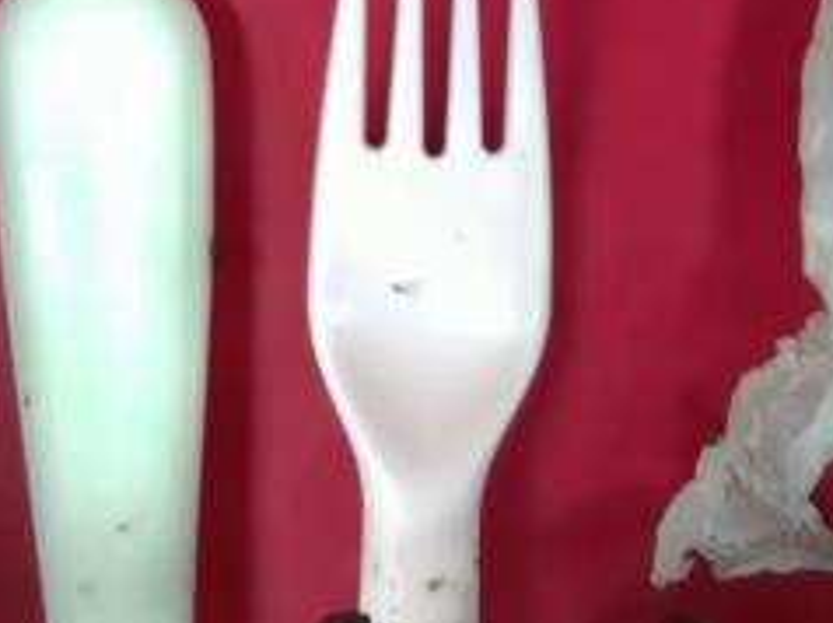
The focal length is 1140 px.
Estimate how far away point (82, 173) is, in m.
0.11
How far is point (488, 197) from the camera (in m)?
0.12
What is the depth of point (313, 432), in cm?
12.4
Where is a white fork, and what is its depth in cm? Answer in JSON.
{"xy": [428, 239], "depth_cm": 12.0}
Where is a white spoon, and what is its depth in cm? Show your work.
Position in the image: (99, 89)
Edges: (24, 413), (202, 406)
Size in pixels = √((202 - 24)² + (413 - 406)²) = 178 px
Real size ≈ 1.7 cm
Depth = focal length × real size / size in pixels = 1140 × 1.7 / 178 = 10.9 cm
